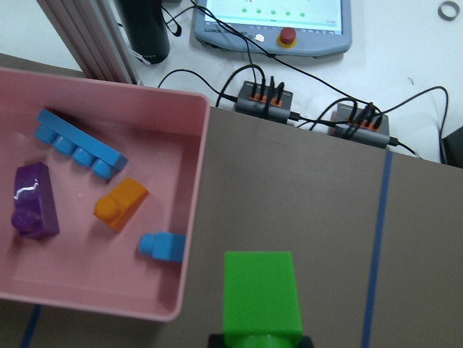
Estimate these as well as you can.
1. Which way do you tap the orange block @ <114, 209>, right or left in this view, to open the gap between it and the green block @ <261, 302>?
left
2. Reading the image from its right edge, does the green block @ <261, 302> come later than the long blue block @ <71, 141>?
no
3. In a depth image where larger numbers mean farther from the camera, which would have the larger value, the green block @ <261, 302> or the orange block @ <114, 209>?
the orange block
4. With one ping from a sonar on the camera, would it pick up the echo off the orange block @ <114, 209> before the one off the green block @ <261, 302>?
no
5. Suppose the picture is rotated 270 degrees clockwise. Is the orange block @ <114, 209> then in the top or bottom half?
bottom
